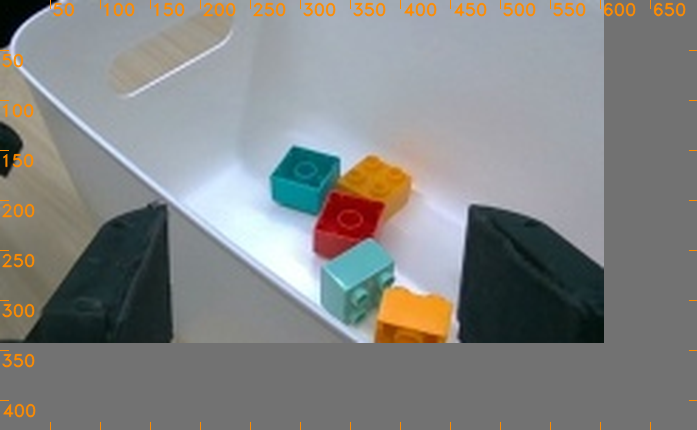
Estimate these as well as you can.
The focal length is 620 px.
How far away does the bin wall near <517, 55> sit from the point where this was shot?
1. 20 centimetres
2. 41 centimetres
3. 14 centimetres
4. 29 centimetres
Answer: 4.
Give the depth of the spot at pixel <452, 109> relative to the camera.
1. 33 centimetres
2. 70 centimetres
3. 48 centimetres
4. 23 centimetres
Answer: 1.
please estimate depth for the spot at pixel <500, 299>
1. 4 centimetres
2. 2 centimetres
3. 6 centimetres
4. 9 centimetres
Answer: 4.
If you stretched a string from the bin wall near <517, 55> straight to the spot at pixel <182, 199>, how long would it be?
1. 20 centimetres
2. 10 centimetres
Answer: 1.
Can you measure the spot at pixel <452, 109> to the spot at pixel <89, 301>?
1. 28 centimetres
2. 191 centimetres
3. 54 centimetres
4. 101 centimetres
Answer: 1.
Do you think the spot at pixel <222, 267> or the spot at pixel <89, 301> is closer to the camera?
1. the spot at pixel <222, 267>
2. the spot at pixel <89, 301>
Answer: 2.
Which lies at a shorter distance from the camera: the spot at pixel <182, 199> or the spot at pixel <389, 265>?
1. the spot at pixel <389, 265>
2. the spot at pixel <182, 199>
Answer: 1.
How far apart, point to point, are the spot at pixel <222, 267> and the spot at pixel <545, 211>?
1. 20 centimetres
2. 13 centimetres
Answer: 1.
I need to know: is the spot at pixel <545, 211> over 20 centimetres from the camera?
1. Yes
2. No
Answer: 1.
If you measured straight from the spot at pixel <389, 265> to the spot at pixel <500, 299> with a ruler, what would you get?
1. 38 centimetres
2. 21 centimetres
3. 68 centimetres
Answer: 2.
